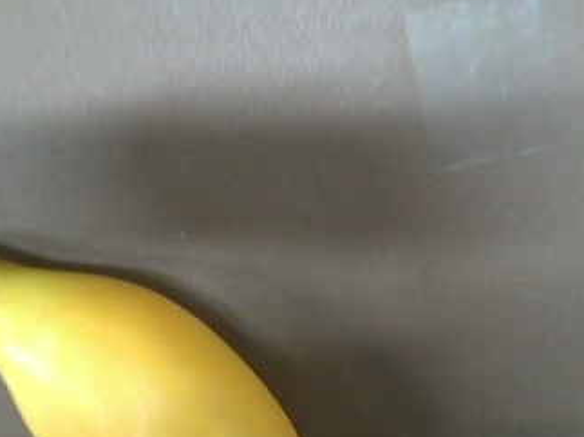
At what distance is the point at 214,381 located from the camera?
0.396ft

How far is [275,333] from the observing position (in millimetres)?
140

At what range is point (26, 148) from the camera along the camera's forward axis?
0.133m

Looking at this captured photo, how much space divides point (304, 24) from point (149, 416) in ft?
0.245

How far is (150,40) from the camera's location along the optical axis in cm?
13.0

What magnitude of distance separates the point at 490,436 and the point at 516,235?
4.2 cm

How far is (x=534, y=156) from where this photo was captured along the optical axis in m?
0.133

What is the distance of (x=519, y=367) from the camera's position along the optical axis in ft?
0.459

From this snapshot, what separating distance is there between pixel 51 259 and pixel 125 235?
0.053 feet

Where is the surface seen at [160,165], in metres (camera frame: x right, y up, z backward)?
(-0.025, 0.010, -0.134)

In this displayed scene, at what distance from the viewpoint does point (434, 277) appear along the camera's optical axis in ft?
0.450

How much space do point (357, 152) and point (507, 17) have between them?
0.035 m

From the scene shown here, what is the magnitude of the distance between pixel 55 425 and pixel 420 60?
9.2cm

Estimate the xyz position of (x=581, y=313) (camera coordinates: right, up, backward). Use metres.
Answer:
(0.056, -0.019, -0.138)

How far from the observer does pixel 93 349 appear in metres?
0.119

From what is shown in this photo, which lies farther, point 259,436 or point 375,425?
point 375,425

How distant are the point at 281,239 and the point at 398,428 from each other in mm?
47

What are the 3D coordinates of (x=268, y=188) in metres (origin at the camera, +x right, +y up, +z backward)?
(-0.005, 0.006, -0.135)

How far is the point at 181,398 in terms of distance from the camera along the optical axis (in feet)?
0.386
